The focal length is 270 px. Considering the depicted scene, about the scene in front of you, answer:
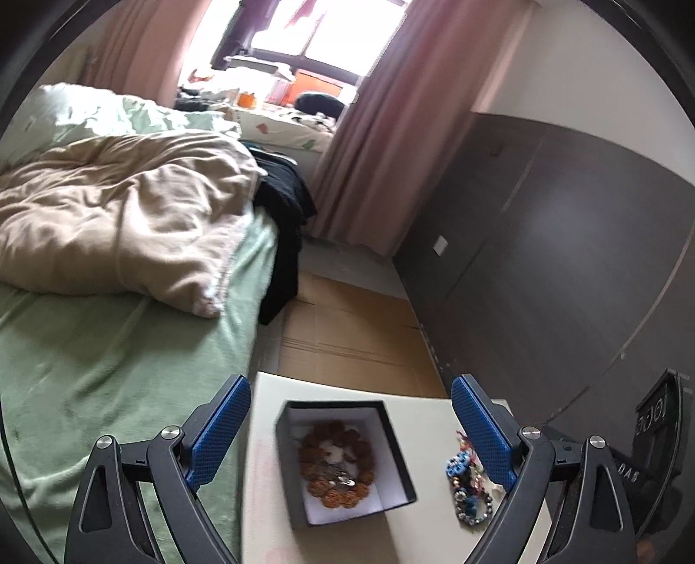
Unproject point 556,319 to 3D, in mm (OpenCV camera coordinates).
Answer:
(644, 55, 649)

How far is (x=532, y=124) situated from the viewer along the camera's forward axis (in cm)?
78.7

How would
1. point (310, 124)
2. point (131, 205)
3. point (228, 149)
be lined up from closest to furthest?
point (131, 205)
point (228, 149)
point (310, 124)

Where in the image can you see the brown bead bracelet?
(337, 469)

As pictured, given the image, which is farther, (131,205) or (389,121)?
(389,121)

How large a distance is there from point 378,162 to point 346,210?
1.134 ft

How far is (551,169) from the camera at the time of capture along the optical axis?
70.7 centimetres

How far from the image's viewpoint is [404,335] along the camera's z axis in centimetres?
124.1

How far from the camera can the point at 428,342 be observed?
4.107ft

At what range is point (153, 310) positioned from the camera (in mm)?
279

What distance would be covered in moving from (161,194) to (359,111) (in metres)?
1.181

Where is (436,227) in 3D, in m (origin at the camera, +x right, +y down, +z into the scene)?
(0.485, -0.416, 1.404)

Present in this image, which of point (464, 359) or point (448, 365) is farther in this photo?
point (448, 365)

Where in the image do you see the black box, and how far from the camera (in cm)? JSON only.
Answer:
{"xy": [398, 456], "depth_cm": 22.3}

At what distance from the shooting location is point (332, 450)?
240 millimetres

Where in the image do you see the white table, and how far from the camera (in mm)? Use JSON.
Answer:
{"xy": [430, 417], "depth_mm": 345}

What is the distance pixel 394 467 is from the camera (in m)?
0.217

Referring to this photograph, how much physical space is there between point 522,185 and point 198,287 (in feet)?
3.794

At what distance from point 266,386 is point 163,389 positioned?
119 mm

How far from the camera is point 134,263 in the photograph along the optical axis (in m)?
0.243
